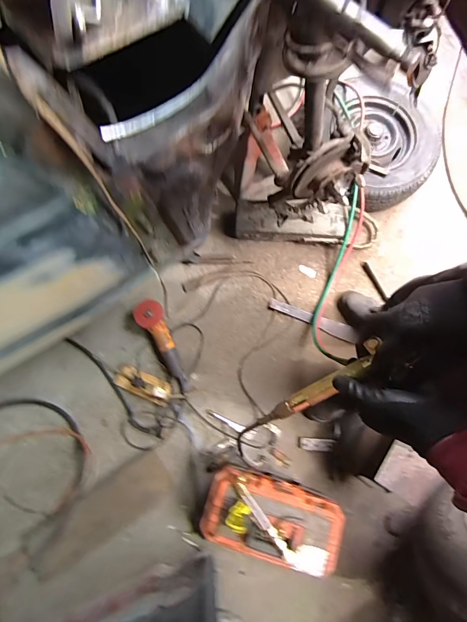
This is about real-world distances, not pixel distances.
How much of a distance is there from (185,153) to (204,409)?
3.012 feet

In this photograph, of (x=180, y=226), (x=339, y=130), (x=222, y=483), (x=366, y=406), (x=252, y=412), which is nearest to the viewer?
(x=366, y=406)

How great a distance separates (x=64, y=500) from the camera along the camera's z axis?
1177mm

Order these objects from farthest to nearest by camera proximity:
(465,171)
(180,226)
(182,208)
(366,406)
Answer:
(465,171)
(180,226)
(182,208)
(366,406)

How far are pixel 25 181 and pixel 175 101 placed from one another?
19.5cm

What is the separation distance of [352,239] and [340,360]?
1.835 ft

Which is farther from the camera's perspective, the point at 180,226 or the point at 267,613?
the point at 267,613

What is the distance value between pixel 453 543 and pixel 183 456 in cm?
78.9

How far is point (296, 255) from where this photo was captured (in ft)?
4.314

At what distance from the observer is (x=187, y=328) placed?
1.244 metres

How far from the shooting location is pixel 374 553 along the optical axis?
3.506 ft

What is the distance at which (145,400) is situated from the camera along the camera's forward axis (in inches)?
46.13

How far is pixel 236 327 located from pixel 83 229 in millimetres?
914

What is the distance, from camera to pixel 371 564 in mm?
1075

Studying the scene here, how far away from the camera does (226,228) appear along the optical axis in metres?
1.383

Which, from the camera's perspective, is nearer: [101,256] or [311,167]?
[101,256]

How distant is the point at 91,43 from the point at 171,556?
1.358 metres

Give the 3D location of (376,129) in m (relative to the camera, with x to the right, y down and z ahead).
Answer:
(0.556, -0.704, 1.284)

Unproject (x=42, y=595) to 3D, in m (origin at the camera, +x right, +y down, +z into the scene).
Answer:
(-0.596, 0.889, 1.030)

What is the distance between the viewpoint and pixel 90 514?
1054mm

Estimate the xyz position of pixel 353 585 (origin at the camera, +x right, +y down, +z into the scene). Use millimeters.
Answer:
(388, 885, 1064)

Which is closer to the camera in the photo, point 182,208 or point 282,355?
point 182,208

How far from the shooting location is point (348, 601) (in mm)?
1101
